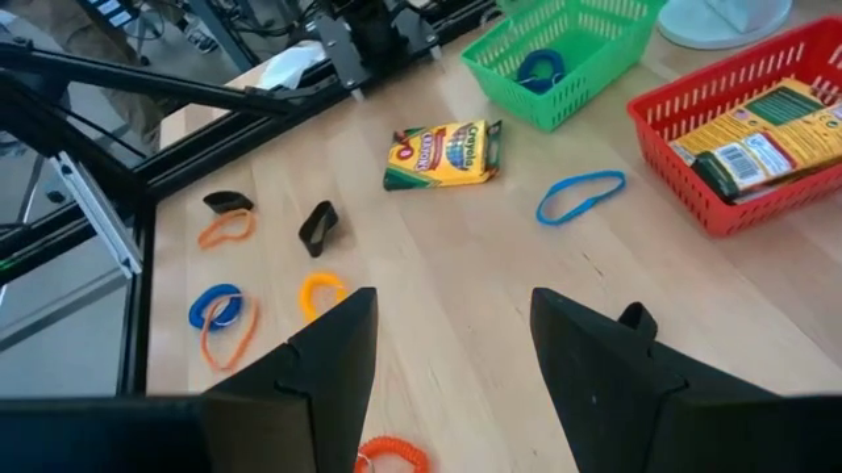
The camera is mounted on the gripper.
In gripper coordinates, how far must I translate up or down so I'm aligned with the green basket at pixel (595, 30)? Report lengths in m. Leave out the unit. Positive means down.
-0.099
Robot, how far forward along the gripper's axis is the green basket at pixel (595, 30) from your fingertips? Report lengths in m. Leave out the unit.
0.386
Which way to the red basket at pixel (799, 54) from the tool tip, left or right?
right
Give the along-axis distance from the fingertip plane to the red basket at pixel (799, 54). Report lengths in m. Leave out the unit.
0.244
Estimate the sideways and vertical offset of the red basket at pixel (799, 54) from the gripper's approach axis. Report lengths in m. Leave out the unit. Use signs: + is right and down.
[0.269, -0.070]
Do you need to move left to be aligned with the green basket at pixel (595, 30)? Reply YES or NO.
NO
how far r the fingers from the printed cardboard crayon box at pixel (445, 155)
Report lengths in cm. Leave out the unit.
31.3
